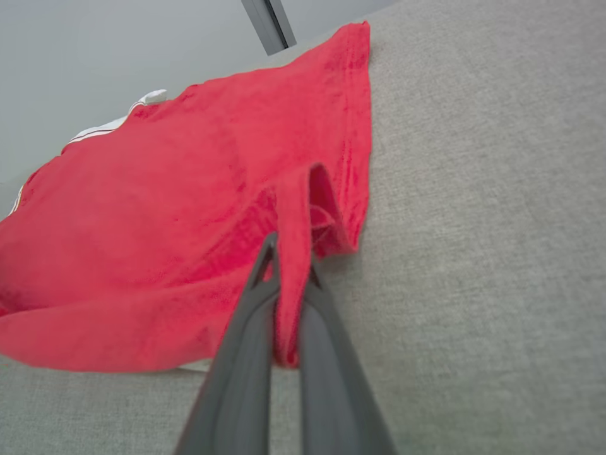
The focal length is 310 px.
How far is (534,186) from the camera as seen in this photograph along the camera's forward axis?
136mm

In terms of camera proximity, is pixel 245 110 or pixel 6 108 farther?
pixel 6 108

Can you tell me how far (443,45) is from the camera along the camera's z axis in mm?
215

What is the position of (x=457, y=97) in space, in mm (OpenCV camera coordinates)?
(90, -75, 179)

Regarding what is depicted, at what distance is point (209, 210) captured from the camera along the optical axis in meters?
0.195

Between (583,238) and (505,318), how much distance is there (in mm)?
45

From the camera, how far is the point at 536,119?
0.503 feet

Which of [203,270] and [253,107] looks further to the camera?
[253,107]

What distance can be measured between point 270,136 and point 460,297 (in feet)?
0.497

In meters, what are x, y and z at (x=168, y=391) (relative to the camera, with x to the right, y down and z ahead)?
(-0.065, 0.079, 0.145)

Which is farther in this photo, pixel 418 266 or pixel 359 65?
pixel 359 65

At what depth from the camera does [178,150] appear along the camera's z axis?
0.249 meters

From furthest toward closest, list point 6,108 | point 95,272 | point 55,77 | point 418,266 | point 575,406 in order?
point 6,108
point 55,77
point 95,272
point 418,266
point 575,406

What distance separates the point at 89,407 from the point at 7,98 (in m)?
0.872

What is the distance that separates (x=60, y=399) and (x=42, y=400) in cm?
1.7

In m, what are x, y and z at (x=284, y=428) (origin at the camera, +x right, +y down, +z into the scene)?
(-0.007, 0.078, 0.119)

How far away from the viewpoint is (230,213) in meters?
0.185

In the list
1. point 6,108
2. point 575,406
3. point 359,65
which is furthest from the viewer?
point 6,108

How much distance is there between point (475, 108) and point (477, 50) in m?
0.060

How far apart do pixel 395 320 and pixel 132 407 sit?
135mm

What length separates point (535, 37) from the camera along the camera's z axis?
7.39 inches

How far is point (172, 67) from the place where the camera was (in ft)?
2.031

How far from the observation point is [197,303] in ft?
0.503
